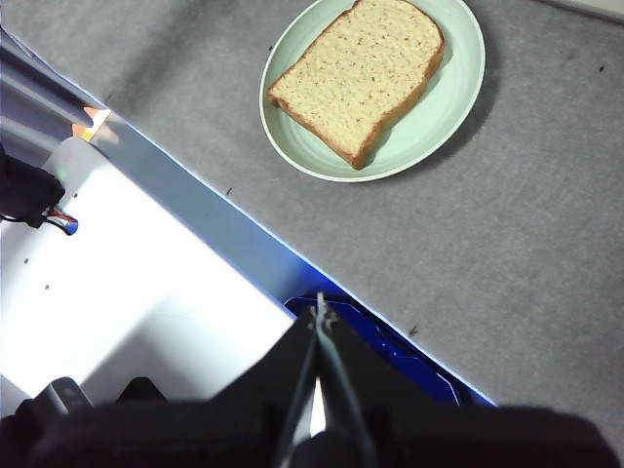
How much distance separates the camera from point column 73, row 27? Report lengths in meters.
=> 0.580 m
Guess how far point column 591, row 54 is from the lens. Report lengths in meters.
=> 0.342 m
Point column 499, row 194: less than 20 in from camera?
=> Yes
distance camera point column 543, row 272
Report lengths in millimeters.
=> 316 mm
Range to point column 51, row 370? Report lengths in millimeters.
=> 451 mm
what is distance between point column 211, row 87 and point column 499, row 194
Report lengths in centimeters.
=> 31.4 cm
